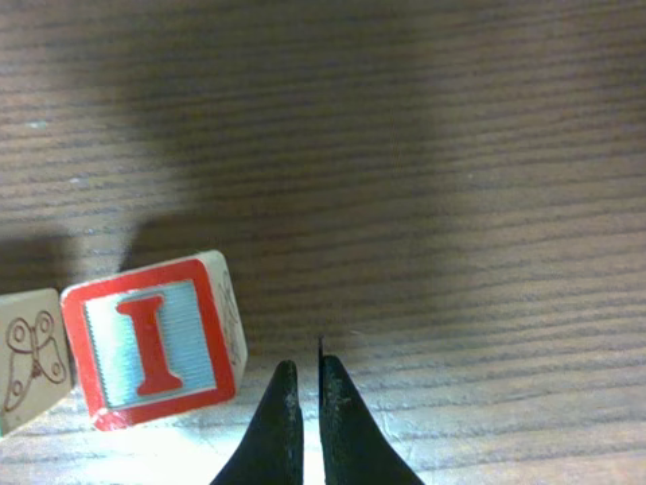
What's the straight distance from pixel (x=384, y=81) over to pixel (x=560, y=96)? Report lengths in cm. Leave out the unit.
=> 5.0
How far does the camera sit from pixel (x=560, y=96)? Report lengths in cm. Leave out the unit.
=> 12.4
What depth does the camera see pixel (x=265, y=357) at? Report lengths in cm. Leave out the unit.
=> 11.7
